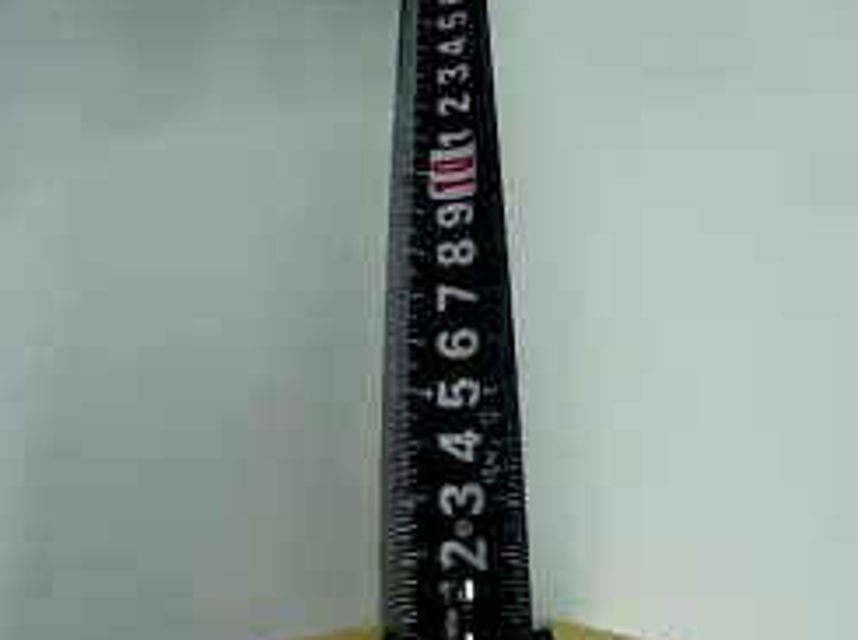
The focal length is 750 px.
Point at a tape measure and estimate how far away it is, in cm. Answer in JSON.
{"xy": [460, 585], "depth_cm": 11.2}
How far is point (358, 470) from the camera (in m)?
0.139
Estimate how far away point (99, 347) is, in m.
0.156
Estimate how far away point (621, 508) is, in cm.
13.2
